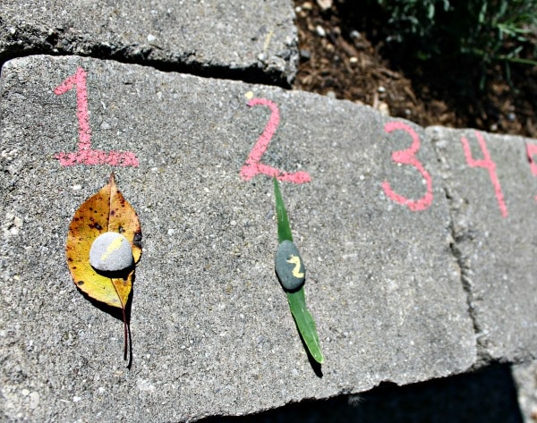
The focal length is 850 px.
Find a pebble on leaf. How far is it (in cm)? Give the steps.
Position in the image: (289, 266)
Edges: (284, 241), (294, 290)
Span in the image = √((294 − 284)² + (290 − 241)²) = 50 px
True span ≈ 2.8 cm
Distance = focal length × true span ÷ span in the image = 850 × 2.8 ÷ 50 = 47.6 cm
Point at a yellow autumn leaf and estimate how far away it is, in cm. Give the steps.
Position in the image: (85, 236)
Edges: (112, 173), (126, 327)
Span in the image = √((126 − 112)² + (327 − 173)²) = 155 px
True span ≈ 8.0 cm
Distance = focal length × true span ÷ span in the image = 850 × 8.0 ÷ 155 = 43.9 cm
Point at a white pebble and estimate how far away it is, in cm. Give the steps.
Position in the image: (111, 252)
Edges: (89, 252), (132, 253)
Span in the image = √((132 − 89)² + (253 − 252)²) = 43 px
True span ≈ 2.2 cm
Distance = focal length × true span ÷ span in the image = 850 × 2.2 ÷ 43 = 43.5 cm
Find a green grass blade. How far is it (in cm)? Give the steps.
Position in the image: (299, 294)
Edges: (274, 178), (315, 360)
Span in the image = √((315 − 274)² + (360 − 178)²) = 187 px
True span ≈ 10.4 cm
Distance = focal length × true span ÷ span in the image = 850 × 10.4 ÷ 187 = 47.3 cm
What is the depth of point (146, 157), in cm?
46.1
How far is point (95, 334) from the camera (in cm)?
42.8
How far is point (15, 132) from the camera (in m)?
0.438
